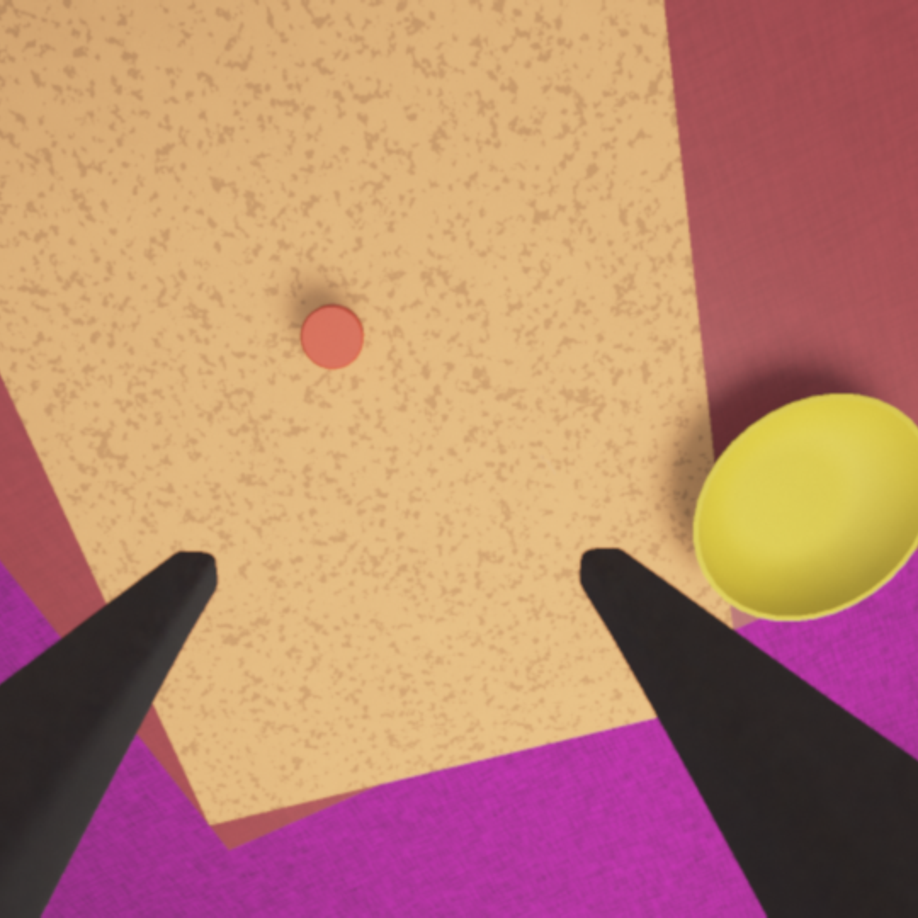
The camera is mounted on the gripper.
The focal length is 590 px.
Question: What's the planar correction from the current tool axis to the cylinder seen at (332,337)? Use cm.
Answer: 3.4 to the left, then 1.4 up

Question: Pixel (702,162) is the target. How far do I shift sideways and vertically to align? Use cm.
Answer: 16.5 to the right, then 10.4 up

Question: I need to line up with the bowl seen at (815,507). How far sideways? Use cm.
Answer: 26.6 to the right

Question: Relative to the gripper, how far over to the left or right is pixel (186,45)? Use cm.
Answer: 10.5 to the left

Question: Is pixel (772,524) left or right of the robot hand?
Answer: right

Question: Homework: in the wrist camera image, how far above or below the gripper axis is pixel (186,45)? Use cm.
Answer: 15.6 up

Question: Depth estimate for the cylinder seen at (332,337), please. Use cm.
Answer: 31.6

Question: How far must the jaws travel forward to reach the level of the bowl seen at (815,507)? Use cm.
Answer: 25.8

